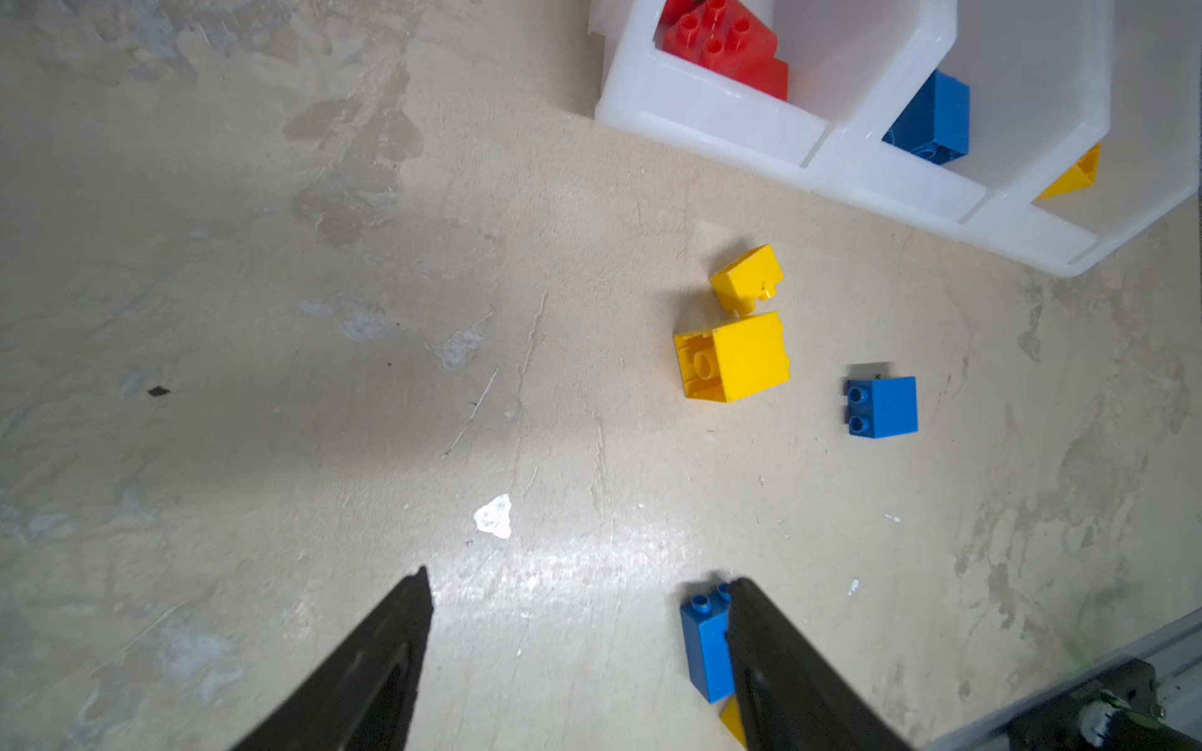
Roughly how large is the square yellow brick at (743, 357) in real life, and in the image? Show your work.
Actual span ≈ 4.9 cm
Endpoints: (681, 373), (784, 348)
Span in the image = √((784 − 681)² + (373 − 348)²) = 106 px
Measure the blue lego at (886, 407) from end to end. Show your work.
Actual span ≈ 4.2 cm
Endpoints: (848, 410), (917, 406)
Span in the image = √((917 − 848)² + (410 − 406)²) = 69 px
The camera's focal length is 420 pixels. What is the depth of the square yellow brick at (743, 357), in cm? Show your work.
Distance = focal length × actual span ÷ span in the image = 420 × 4.9 ÷ 106 = 19.4 cm
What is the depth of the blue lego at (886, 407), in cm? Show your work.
Distance = focal length × actual span ÷ span in the image = 420 × 4.2 ÷ 69 = 25.6 cm
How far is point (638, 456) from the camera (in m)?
0.208
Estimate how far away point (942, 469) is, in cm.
28.7
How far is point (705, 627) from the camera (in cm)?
20.1
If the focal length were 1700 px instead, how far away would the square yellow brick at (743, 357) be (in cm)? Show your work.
Distance = focal length × actual span ÷ span in the image = 1700 × 4.9 ÷ 106 = 78.6 cm
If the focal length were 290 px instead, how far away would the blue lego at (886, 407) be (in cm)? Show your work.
Distance = focal length × actual span ÷ span in the image = 290 × 4.2 ÷ 69 = 17.7 cm
